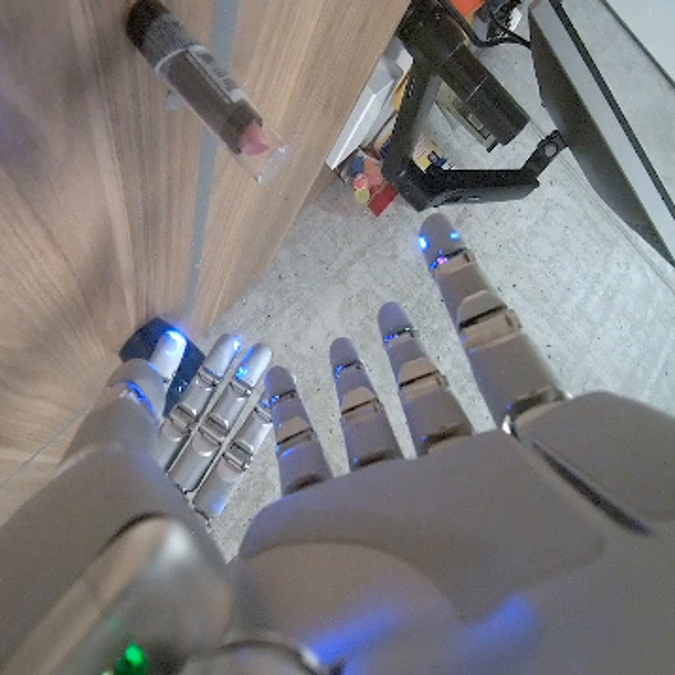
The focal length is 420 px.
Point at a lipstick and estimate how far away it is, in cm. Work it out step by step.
Pixel: (206, 87)
Edge pixels: (187, 105), (227, 68)
Size in pixels = √((227 − 187)² + (105 − 68)²) = 54 px
True size ≈ 2.1 cm
Depth = focal length × true size ÷ size in pixels = 420 × 2.1 ÷ 54 = 16.3 cm
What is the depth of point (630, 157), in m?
0.49
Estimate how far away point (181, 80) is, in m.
0.16
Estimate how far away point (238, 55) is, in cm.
22.3
